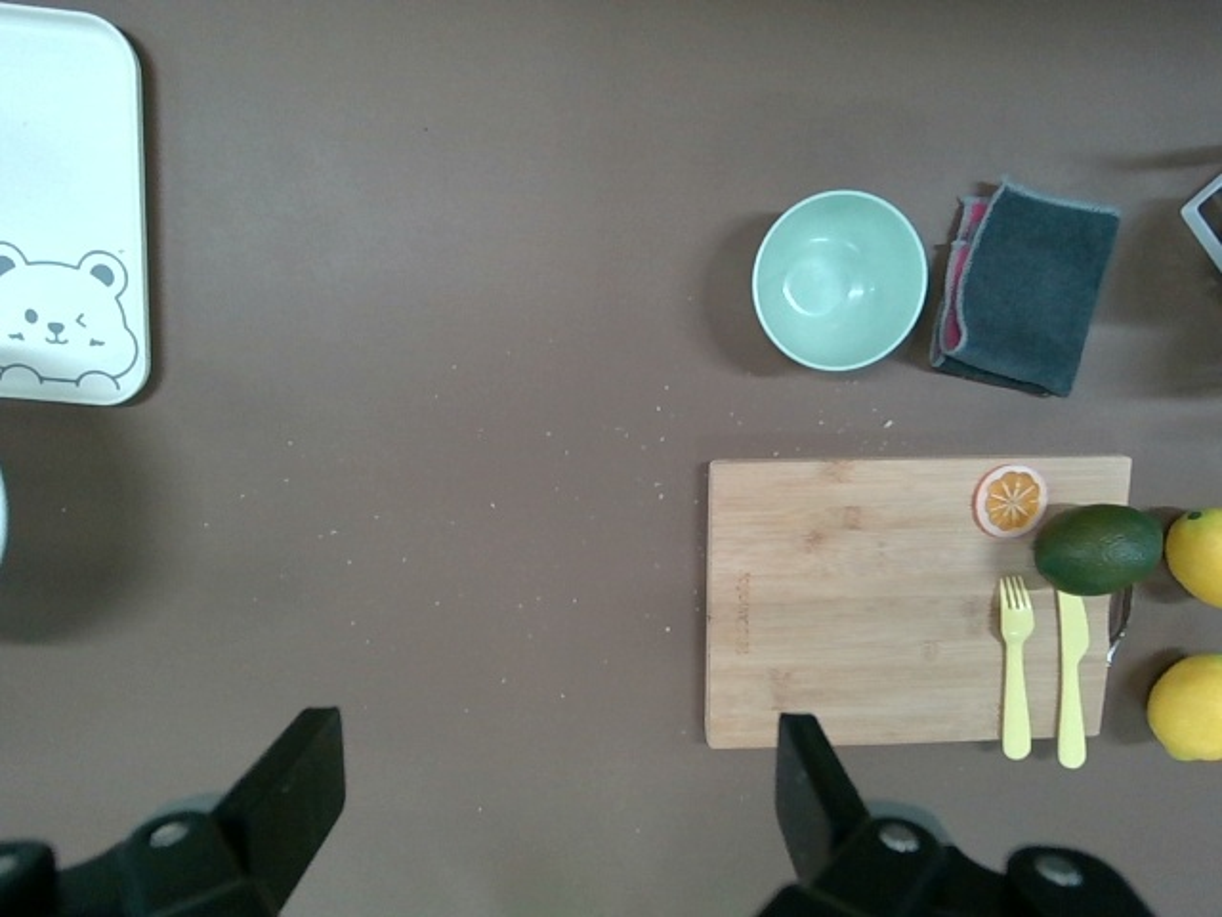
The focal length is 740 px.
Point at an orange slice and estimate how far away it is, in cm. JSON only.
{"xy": [1012, 495], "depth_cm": 56.8}
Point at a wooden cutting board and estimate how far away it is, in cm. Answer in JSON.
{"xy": [854, 572], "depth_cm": 57.9}
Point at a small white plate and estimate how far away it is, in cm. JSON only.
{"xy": [73, 276], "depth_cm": 53.8}
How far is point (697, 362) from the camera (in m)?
0.56
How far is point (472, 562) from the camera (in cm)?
58.6
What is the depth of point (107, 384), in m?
0.55
